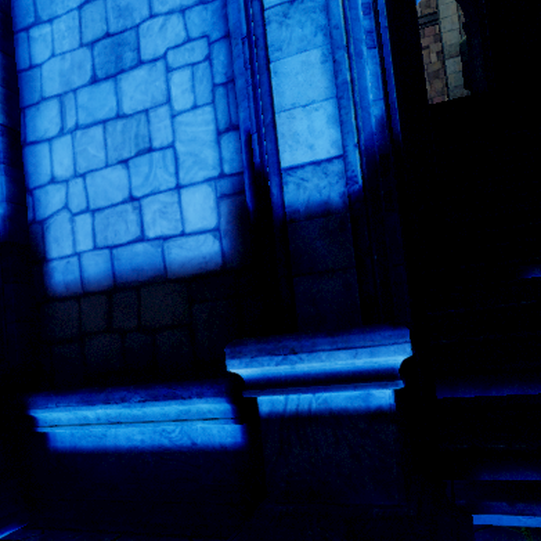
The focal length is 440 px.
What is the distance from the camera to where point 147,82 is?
12.0ft

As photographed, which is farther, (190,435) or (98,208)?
(98,208)

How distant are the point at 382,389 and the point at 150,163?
2.49m

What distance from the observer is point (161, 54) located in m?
3.63

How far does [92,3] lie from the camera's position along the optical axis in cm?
393

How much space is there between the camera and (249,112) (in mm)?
3050

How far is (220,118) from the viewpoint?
11.0 ft

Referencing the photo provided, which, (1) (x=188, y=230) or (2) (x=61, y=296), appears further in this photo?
(2) (x=61, y=296)

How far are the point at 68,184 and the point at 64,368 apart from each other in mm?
1523

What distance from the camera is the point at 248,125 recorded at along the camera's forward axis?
125 inches

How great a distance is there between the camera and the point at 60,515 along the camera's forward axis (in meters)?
3.14

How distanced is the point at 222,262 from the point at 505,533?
7.98ft

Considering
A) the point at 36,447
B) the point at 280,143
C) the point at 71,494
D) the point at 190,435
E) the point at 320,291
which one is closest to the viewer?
the point at 320,291

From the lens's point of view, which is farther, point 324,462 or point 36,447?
point 36,447

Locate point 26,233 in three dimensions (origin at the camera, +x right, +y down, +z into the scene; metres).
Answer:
(-2.07, -0.29, 3.95)

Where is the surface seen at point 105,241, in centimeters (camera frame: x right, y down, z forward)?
(-130, -21, 365)

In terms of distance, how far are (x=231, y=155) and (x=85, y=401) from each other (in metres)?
2.05

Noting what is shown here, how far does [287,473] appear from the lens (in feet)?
7.50

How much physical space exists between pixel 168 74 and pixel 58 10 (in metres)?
1.31

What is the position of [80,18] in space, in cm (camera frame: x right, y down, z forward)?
(-154, -203, 396)

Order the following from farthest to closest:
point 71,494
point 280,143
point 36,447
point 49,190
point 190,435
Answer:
point 49,190
point 36,447
point 71,494
point 190,435
point 280,143

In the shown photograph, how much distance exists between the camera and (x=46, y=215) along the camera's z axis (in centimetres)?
391

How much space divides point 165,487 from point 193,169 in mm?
2292
